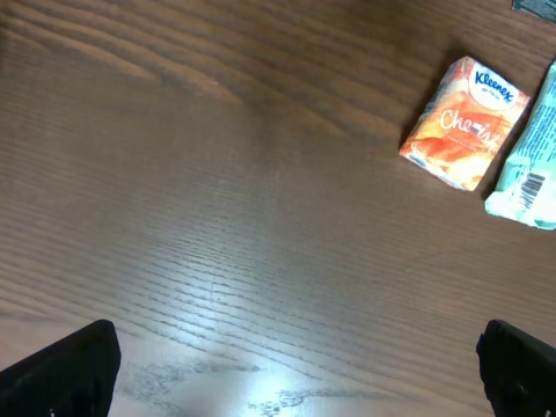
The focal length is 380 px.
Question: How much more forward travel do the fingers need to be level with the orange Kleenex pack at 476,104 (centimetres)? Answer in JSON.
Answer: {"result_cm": 17.4}

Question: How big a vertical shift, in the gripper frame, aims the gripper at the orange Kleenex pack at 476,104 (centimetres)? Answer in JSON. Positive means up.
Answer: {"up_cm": 2.7}

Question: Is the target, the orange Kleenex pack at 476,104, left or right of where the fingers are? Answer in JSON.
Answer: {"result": "right"}

